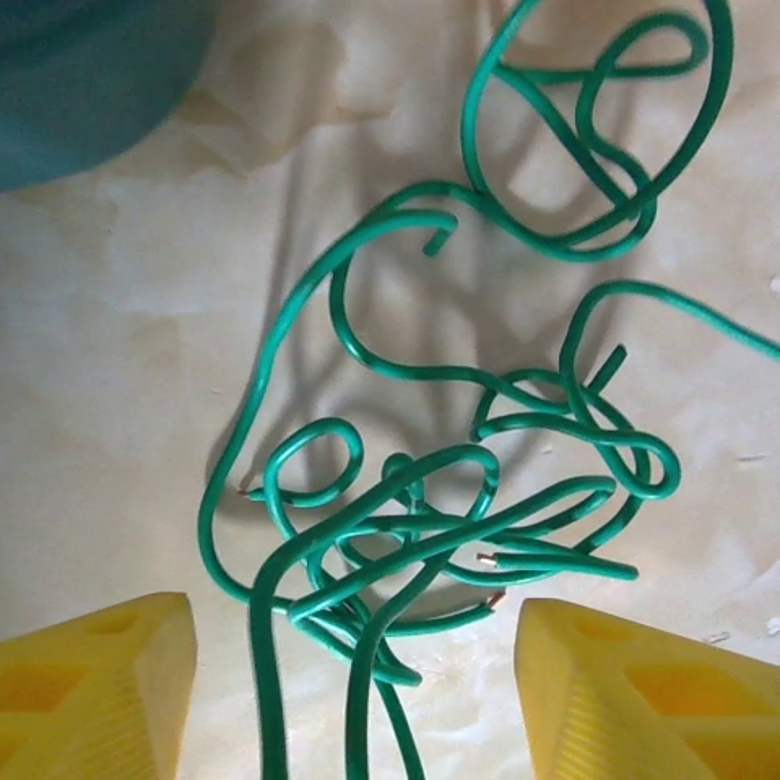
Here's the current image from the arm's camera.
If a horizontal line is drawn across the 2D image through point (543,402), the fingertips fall below it.
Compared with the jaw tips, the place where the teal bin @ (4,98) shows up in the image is higher.
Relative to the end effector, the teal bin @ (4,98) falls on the left.
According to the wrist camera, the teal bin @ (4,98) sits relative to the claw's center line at 7.1 cm up.
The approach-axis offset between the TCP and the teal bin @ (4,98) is 1.5 cm.
